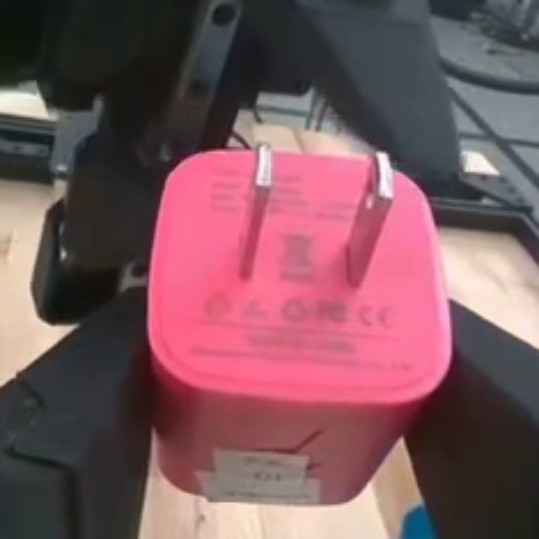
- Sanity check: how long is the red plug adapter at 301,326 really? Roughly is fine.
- Around 0.05 meters.
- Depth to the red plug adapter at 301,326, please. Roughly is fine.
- Around 0.08 meters.
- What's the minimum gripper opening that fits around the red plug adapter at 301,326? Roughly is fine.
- Around 0.03 meters.
